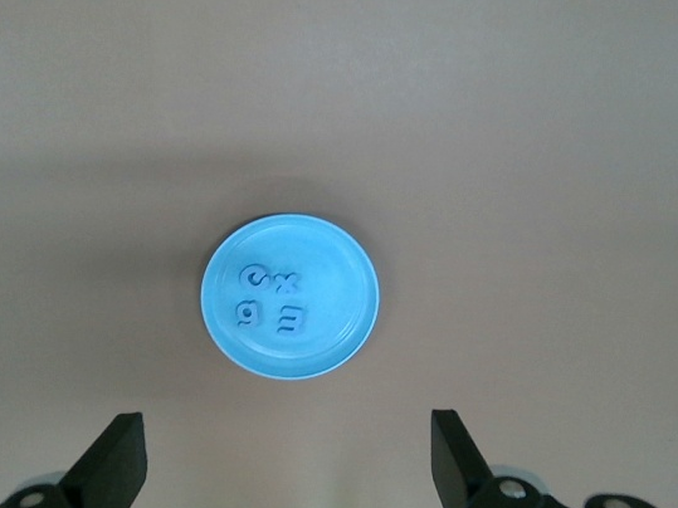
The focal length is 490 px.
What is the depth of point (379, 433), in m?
0.62
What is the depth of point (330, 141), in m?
0.52
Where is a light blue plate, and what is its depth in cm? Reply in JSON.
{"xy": [289, 284], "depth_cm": 55.7}
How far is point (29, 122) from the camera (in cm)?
50.2
